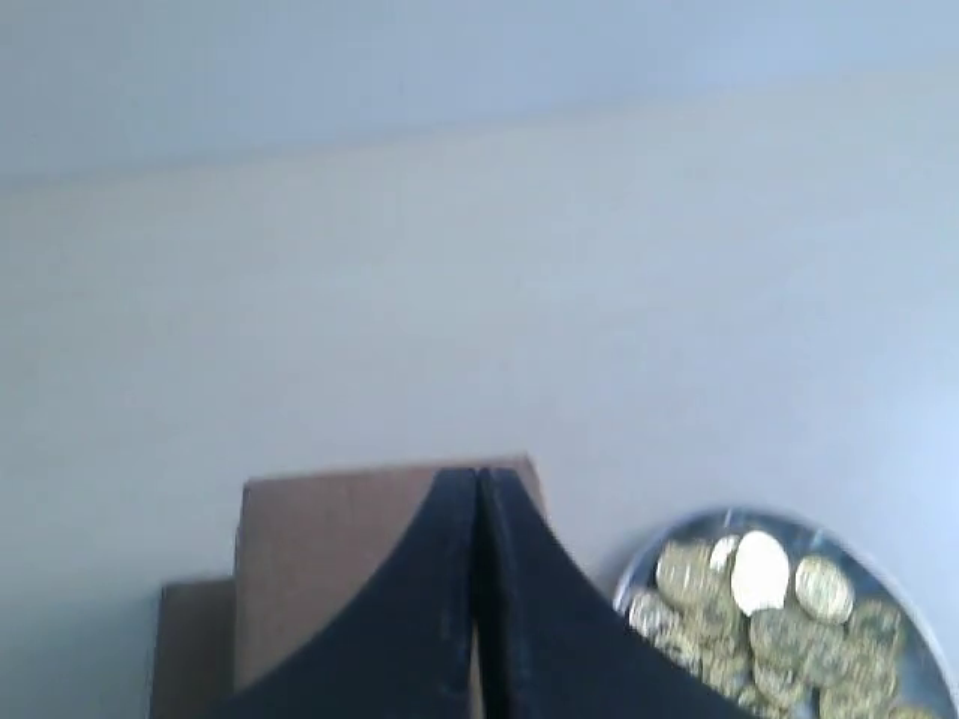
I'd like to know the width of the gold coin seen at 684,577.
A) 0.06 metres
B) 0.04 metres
B
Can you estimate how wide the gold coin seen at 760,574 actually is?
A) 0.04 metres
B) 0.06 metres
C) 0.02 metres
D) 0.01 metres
A
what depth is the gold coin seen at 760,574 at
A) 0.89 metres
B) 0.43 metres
B
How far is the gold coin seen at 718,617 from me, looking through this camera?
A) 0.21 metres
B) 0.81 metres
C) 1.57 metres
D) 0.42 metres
D
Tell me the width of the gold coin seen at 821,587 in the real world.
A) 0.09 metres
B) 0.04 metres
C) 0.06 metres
B
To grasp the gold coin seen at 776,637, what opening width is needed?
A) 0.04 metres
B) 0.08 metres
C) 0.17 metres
A
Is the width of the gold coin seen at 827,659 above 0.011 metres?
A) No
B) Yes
B
